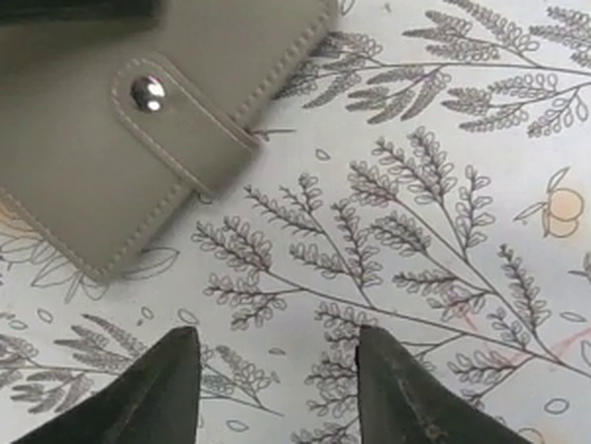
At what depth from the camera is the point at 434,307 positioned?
223 mm

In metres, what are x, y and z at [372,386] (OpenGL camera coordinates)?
(0.013, -0.028, -0.132)

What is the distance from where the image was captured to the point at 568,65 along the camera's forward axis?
0.210m

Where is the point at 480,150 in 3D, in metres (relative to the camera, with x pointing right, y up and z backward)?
(0.051, 0.020, -0.216)

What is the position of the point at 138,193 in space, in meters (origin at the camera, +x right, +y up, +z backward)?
(-0.045, 0.008, -0.220)

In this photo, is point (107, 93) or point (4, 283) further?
point (4, 283)

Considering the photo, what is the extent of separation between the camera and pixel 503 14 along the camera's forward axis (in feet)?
0.693

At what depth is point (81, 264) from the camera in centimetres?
22.6

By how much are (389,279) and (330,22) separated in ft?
0.244

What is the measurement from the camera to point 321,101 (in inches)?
8.75

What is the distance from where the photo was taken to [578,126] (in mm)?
211

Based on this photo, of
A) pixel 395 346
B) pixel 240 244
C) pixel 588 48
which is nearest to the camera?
pixel 395 346

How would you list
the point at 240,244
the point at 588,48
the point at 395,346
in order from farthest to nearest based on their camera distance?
the point at 240,244 → the point at 588,48 → the point at 395,346

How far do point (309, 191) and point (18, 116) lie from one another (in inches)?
3.43

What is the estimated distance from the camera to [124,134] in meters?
0.218

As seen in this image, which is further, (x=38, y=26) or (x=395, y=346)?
(x=38, y=26)

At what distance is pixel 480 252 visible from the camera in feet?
0.719

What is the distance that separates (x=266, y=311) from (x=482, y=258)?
65mm

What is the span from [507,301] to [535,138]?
4.6 centimetres

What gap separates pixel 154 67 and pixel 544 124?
0.108 metres

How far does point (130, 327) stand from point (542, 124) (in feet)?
0.447

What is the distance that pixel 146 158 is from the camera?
21.8 centimetres
